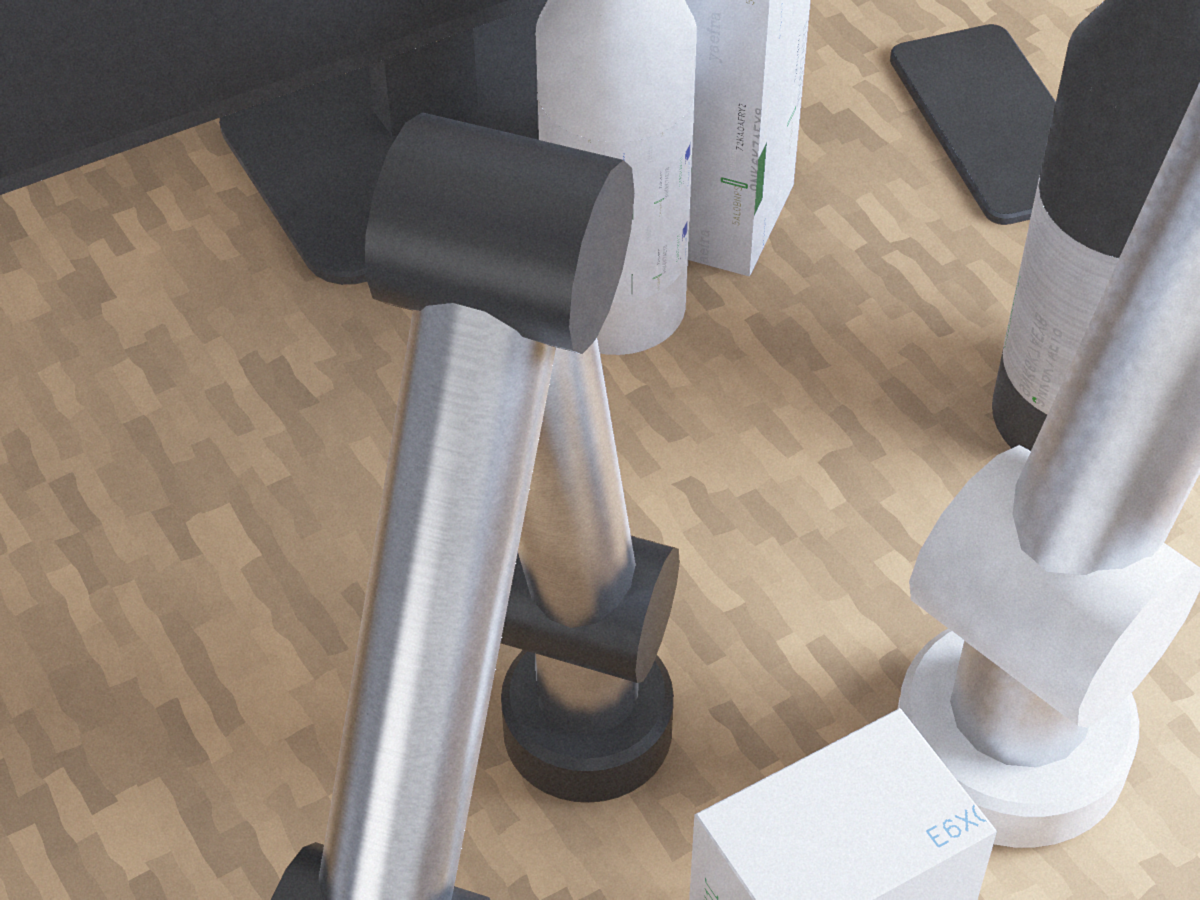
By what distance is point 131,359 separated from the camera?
1.116 metres

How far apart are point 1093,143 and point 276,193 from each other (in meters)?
0.478

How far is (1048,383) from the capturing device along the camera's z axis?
1.023 meters

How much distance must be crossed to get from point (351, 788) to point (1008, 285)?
1.953 feet

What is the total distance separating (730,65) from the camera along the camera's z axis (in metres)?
1.046

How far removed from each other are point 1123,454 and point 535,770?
0.301 metres

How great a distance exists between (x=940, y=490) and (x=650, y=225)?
19.6 cm

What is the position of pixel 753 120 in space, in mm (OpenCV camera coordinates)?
(77, -166, 1067)

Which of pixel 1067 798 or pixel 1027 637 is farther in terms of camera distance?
pixel 1067 798

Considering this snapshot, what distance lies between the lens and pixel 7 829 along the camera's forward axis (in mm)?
938

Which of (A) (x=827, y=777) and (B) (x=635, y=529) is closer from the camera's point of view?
(A) (x=827, y=777)

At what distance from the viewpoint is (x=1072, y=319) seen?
3.227ft

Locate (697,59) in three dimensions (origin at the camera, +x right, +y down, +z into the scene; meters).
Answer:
(0.048, -0.194, 1.051)

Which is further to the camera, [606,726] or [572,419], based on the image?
[606,726]

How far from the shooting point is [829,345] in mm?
1121

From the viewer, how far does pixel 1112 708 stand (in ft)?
2.852

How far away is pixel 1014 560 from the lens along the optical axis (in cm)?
83.3
